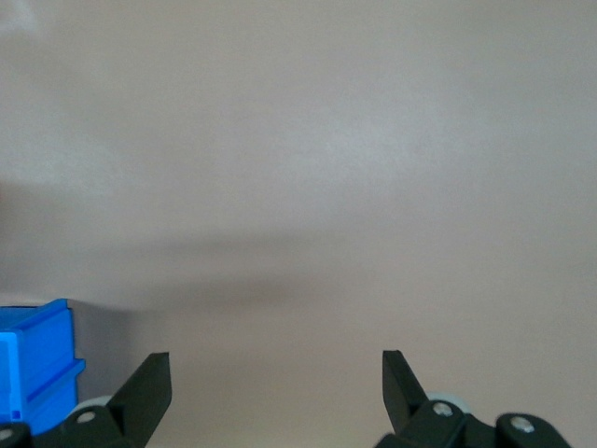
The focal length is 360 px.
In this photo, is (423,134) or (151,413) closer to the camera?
(151,413)

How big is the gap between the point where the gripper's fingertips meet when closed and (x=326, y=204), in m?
0.48

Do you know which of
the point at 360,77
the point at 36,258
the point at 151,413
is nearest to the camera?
the point at 151,413

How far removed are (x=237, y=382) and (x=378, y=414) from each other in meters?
0.27

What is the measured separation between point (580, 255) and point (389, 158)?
0.38 m

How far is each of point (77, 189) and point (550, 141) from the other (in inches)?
32.45

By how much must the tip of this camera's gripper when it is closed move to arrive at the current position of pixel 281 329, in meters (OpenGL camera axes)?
(-0.025, -0.131, -0.494)

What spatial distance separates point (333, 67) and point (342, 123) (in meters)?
0.09

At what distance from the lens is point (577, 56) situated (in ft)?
1.93

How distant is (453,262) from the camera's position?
0.64m

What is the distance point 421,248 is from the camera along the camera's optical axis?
634 mm

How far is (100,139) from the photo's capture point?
625 mm

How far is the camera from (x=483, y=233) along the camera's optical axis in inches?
24.71

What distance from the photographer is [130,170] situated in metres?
0.63

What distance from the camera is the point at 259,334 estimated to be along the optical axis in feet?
2.17

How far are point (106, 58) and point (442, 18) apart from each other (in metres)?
0.57

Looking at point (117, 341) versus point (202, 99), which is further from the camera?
point (117, 341)

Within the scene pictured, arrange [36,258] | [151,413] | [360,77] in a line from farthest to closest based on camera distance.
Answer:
[36,258], [360,77], [151,413]

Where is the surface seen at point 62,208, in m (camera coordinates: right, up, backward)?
(-0.426, 0.030, -0.641)

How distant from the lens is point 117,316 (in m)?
0.66

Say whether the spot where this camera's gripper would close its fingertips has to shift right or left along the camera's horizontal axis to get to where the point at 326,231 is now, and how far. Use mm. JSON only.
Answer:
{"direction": "right", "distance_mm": 56}

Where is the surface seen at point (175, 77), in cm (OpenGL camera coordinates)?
(-21.2, 25.2, -60.9)

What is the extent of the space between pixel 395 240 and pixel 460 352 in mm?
242

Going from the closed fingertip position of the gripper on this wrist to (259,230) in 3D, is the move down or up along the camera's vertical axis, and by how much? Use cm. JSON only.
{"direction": "up", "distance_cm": 5.2}

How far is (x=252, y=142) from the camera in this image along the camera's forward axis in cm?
61.9

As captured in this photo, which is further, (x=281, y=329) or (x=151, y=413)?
(x=281, y=329)

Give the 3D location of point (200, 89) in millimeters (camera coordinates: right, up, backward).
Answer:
(-171, 231, -610)
